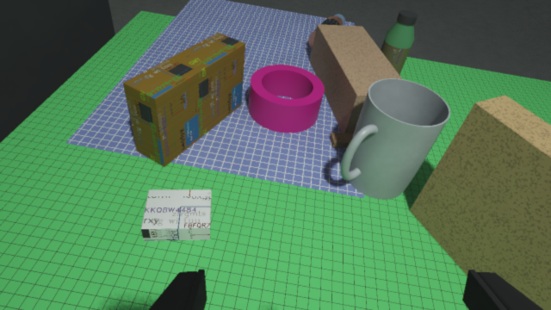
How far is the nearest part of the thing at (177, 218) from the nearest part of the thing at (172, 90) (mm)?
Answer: 54 millimetres
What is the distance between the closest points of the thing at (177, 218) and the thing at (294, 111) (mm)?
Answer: 153 millimetres
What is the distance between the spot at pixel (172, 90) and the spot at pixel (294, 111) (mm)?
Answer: 170 millimetres
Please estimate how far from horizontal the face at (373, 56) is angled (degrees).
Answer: 0 degrees
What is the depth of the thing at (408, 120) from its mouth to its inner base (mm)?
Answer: 117 millimetres
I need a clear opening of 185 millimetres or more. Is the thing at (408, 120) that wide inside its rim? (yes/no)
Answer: No
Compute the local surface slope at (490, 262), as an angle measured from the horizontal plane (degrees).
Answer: 90 degrees
